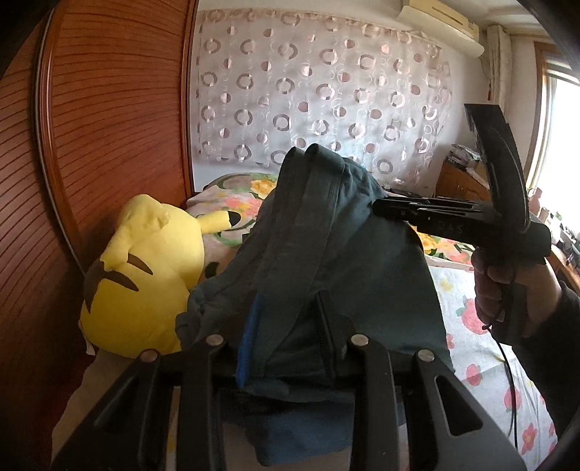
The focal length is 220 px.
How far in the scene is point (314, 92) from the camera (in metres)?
1.496

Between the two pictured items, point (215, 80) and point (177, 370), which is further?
point (215, 80)

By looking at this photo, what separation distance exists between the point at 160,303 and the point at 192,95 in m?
1.884

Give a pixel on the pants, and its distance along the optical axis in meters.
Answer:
(326, 254), 0.148 meters

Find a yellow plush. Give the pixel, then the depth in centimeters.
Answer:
(144, 275), 34.1 centimeters

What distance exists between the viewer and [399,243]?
174mm

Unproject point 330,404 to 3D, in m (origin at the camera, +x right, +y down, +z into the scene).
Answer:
(0.024, 0.094, 0.100)

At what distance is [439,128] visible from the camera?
1502mm

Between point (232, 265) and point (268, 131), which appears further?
point (268, 131)

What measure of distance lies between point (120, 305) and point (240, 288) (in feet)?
0.960

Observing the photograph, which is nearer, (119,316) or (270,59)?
(119,316)

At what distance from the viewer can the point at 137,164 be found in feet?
1.894

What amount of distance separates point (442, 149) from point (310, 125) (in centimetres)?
130.4

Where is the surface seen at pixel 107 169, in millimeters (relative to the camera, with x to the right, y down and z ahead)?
(-498, -196, 442)

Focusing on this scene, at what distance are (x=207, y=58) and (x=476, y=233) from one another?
207.6cm

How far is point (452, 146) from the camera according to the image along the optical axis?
1.565m

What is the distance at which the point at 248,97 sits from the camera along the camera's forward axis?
153.2 cm

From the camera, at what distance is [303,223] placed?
163 mm

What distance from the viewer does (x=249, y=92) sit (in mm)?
1502
